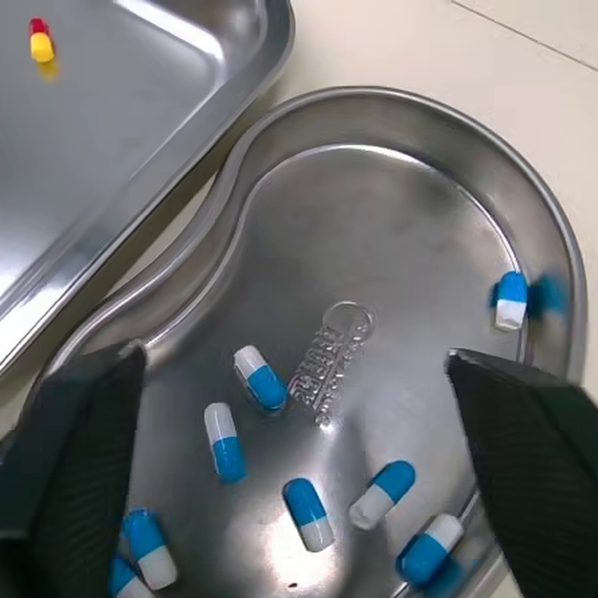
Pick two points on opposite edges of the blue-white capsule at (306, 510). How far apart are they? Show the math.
True size ≈ 1.8 cm
Edge pixels: (293, 479), (323, 547)
Apparent size = sqrt((323 - 293)^2 + (547 - 479)^2) = 74 px
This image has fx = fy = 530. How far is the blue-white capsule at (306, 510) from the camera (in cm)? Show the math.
Distance from the camera = focal length * true size / apparent size = 530 * 1.8 / 74 = 12.9 cm
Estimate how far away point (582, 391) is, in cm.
7.5
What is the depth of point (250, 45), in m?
0.199
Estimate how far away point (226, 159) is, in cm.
15.6
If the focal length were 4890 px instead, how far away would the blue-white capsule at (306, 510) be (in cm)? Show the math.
Distance from the camera = focal length * true size / apparent size = 4890 * 1.8 / 74 = 118.9 cm
